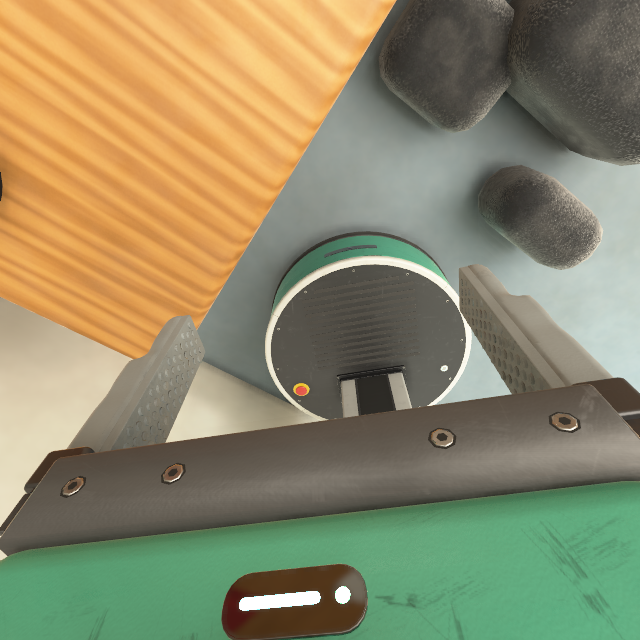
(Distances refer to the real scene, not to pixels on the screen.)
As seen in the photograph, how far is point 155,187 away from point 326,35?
22.1cm

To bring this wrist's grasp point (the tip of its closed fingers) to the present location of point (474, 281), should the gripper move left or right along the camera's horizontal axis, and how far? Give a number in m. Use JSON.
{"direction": "right", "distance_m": 0.054}

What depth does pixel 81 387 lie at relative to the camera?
3.553 feet

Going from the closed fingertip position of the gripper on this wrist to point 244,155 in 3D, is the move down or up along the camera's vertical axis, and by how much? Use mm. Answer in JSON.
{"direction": "up", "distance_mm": 163}

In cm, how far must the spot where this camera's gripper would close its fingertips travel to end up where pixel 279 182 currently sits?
28.9

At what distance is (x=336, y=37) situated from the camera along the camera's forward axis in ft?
1.132

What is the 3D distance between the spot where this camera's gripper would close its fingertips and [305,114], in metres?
0.287

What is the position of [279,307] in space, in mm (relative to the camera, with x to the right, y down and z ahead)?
(-106, -33, 1022)

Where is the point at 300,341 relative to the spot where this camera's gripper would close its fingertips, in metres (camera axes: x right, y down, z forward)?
(-0.055, 0.062, 0.909)

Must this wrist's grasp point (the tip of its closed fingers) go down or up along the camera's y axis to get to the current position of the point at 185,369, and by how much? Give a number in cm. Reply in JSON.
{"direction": "down", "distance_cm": 2.3}

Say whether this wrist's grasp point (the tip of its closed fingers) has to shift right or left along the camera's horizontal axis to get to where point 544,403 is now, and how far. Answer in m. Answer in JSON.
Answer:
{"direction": "right", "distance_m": 0.039}

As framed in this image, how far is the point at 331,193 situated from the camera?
1135mm

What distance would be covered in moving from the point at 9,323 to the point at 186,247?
0.979 metres

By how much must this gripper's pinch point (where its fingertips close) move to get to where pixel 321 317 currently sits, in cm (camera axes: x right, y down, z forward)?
(0.2, -0.3, 87.1)

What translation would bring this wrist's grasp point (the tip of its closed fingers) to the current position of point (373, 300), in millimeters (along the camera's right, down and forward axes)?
(136, -47, 844)

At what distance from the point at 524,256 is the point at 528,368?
1.291 meters

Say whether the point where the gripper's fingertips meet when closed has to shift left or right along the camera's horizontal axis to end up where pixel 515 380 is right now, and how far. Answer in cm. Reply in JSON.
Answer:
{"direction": "right", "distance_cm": 5.4}

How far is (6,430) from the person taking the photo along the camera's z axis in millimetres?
896

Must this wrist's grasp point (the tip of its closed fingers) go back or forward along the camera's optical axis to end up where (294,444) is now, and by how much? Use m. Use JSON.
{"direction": "back", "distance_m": 0.090}

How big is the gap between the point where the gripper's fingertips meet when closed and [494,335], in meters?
0.068
